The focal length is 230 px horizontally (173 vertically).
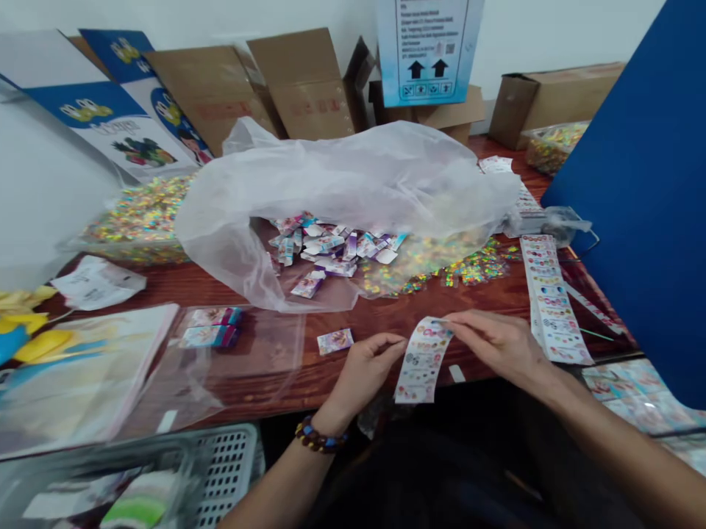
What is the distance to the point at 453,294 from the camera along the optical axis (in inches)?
17.20

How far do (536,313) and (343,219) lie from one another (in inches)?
16.21

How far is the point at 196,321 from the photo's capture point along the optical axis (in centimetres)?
46.0

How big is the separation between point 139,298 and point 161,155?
59.3cm

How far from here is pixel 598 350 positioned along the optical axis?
30.8 cm

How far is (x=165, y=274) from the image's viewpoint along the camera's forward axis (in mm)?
661

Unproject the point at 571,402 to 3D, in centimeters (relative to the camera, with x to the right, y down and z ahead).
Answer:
(20.1, 17.0, 18.0)

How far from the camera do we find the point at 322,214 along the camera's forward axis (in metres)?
0.390

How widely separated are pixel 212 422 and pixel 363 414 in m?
0.641

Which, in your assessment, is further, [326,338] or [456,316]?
[326,338]

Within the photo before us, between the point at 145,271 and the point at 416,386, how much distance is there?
746mm

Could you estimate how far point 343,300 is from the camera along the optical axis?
0.468 m

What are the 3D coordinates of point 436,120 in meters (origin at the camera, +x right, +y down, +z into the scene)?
(0.251, -0.574, 0.653)

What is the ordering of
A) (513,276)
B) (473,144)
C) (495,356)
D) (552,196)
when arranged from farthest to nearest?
(473,144) > (552,196) > (513,276) > (495,356)

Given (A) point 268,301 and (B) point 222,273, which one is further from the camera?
(A) point 268,301

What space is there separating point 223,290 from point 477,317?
52.8 cm

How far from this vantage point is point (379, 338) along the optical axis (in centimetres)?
31.1

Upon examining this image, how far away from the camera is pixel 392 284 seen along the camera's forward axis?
47.5 centimetres

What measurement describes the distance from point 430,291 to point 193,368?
40.9cm

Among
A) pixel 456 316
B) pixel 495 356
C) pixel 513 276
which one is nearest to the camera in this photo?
pixel 495 356

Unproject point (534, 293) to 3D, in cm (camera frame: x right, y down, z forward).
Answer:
(34.8, 7.5, 38.9)

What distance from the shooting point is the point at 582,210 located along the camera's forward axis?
41.1 cm

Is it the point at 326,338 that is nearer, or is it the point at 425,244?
the point at 326,338
